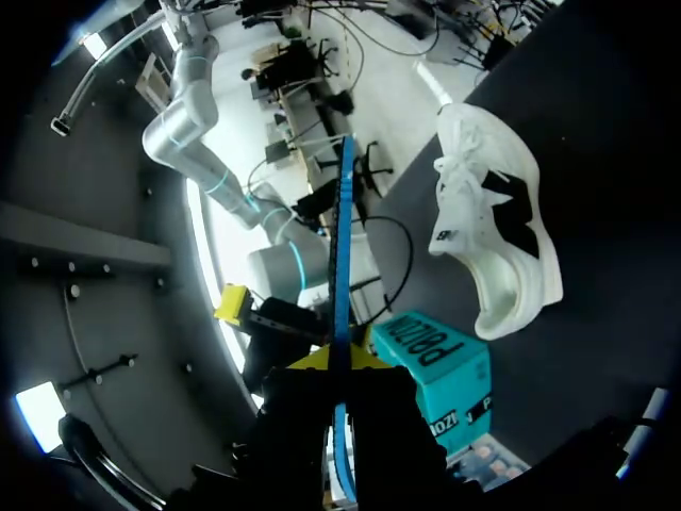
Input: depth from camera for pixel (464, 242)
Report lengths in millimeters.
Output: The depth is 191 millimeters.
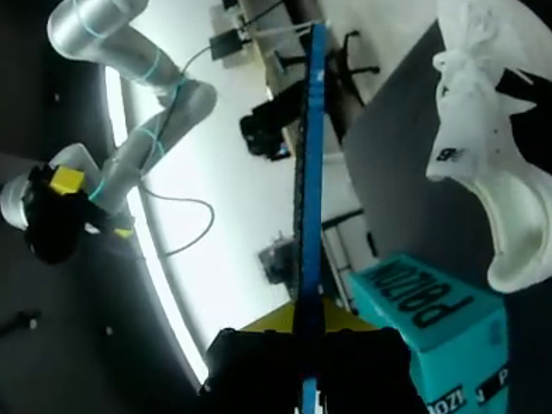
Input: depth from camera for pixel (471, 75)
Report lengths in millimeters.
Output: The depth is 178 millimeters.
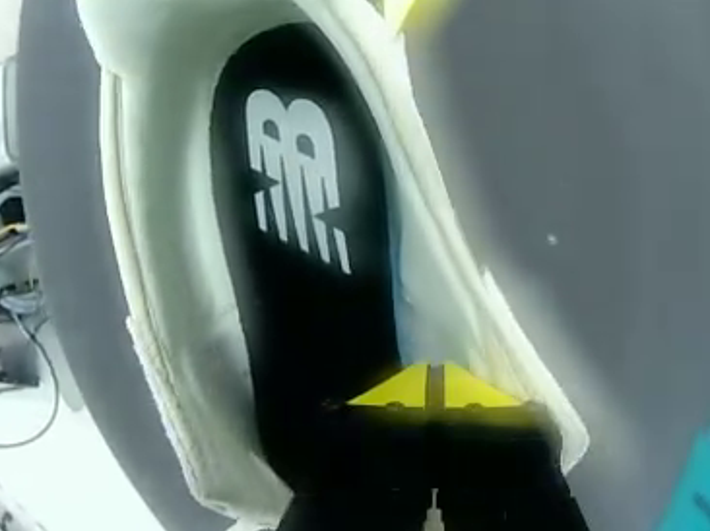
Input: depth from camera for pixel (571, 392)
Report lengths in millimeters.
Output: The depth is 195 millimeters.
